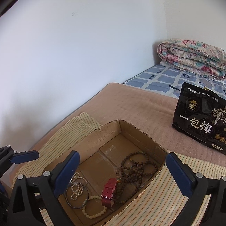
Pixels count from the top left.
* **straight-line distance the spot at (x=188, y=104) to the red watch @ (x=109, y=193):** 29 centimetres.
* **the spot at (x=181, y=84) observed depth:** 55 centimetres.
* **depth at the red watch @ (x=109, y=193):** 15 centimetres.
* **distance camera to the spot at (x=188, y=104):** 25 centimetres.
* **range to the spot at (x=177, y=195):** 15 centimetres.
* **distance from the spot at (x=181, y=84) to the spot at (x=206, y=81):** 32 centimetres.
